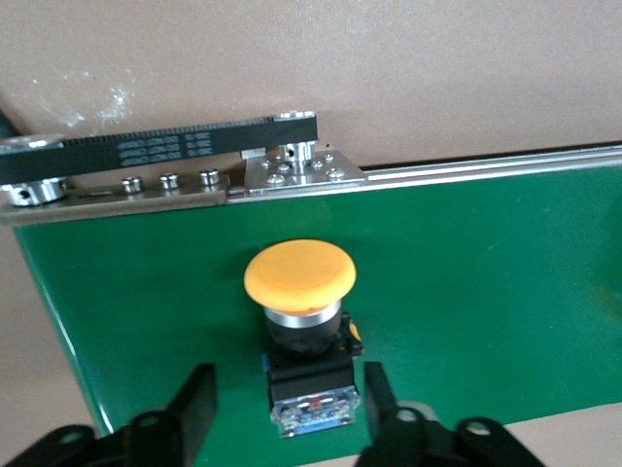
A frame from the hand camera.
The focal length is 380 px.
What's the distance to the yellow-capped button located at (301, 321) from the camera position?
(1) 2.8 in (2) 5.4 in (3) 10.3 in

2

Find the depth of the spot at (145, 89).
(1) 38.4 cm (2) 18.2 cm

2

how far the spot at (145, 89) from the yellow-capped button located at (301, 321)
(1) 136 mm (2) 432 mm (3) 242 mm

1

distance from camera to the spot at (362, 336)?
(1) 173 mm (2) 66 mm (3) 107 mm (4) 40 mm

1

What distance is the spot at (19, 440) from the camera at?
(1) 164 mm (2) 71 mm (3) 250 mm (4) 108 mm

3

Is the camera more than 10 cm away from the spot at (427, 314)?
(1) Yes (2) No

1

